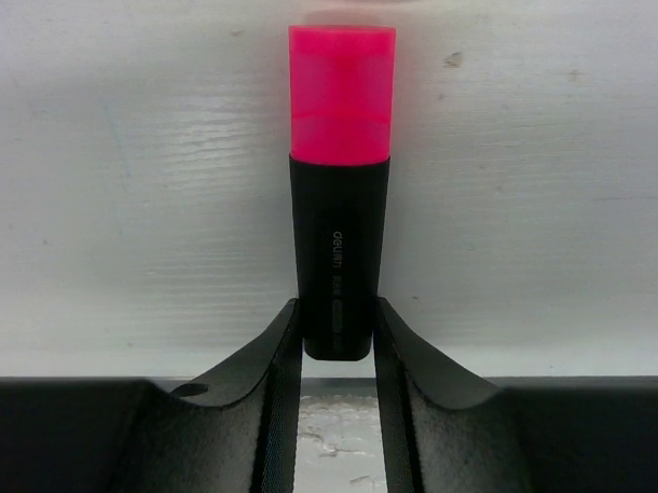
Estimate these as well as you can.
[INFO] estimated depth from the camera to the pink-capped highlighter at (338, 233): 118 millimetres
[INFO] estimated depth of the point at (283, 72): 115 millimetres
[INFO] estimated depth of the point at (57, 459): 31 millimetres
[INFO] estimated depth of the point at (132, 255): 146 millimetres
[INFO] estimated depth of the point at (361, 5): 106 millimetres
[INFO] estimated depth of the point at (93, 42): 115 millimetres
